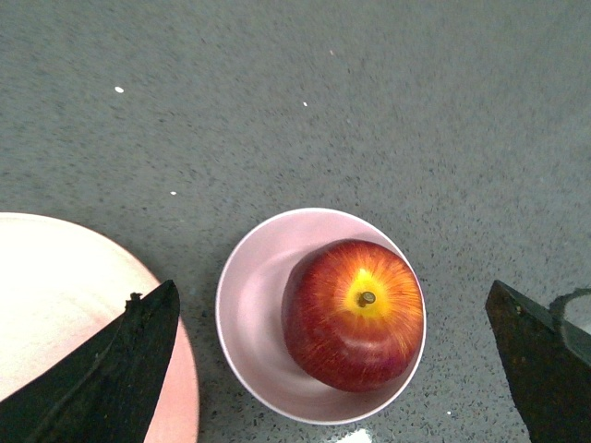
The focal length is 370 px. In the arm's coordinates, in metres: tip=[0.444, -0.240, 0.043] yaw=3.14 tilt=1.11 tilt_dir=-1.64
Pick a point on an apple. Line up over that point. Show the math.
Apple: pixel (352, 306)
Spot straight below the gripper: (277, 382)
Offset right in the image ≈ 0.029 m
Offset up in the image ≈ 0.027 m
Image right, in the arm's axes = (cos(yaw), sin(yaw)) = (cos(3.14), sin(3.14)) = (-1.000, 0.002)
Image up, in the arm's axes = (-sin(yaw), cos(yaw)) = (-0.002, -1.000)
Move = offset right × image right + offset up × image up = 0.029 × (-1.000, 0.002) + 0.027 × (-0.002, -1.000) = (-0.029, -0.027) m
Goal = tip + move = (0.444, -0.240) + (-0.029, -0.027) = (0.415, -0.267) m
Distance to move = √((-0.029)² + (-0.027)²) = 0.040 m
Lined up already (within 0.02 m)? 0.040 ≥ 0.02, so no
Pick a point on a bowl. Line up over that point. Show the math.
Bowl: pixel (259, 265)
Spot straight below the gripper: (277, 382)
Offset right in the image ≈ -0.015 m
Offset up in the image ≈ 0.072 m
Image right, in the arm's axes = (cos(yaw), sin(yaw)) = (cos(3.14), sin(3.14)) = (-1.000, 0.002)
Image up, in the arm's axes = (-sin(yaw), cos(yaw)) = (-0.002, -1.000)
Move = offset right × image right + offset up × image up = -0.015 × (-1.000, 0.002) + 0.072 × (-0.002, -1.000) = (0.015, -0.072) m
Goal = tip + move = (0.444, -0.240) + (0.015, -0.072) = (0.459, -0.312) m
Distance to move = √(0.015² + (-0.072)²) = 0.074 m
Lined up already (within 0.02 m)? 0.074 ≥ 0.02, so no
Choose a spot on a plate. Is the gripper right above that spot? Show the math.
Plate: pixel (68, 279)
Spot straight below the gripper: (277, 382)
Offset right in the image ≈ -0.129 m
Offset up in the image ≈ 0.053 m
Image right, in the arm's axes = (cos(yaw), sin(yaw)) = (cos(3.14), sin(3.14)) = (-1.000, 0.002)
Image up, in the arm's axes = (-sin(yaw), cos(yaw)) = (-0.002, -1.000)
Move = offset right × image right + offset up × image up = -0.129 × (-1.000, 0.002) + 0.053 × (-0.002, -1.000) = (0.129, -0.053) m
Goal = tip + move = (0.444, -0.240) + (0.129, -0.053) = (0.573, -0.293) m
Distance to move = √(0.129² + (-0.053)²) = 0.139 m
Lined up (within 0.02 m)? 0.139 ≥ 0.02, so no
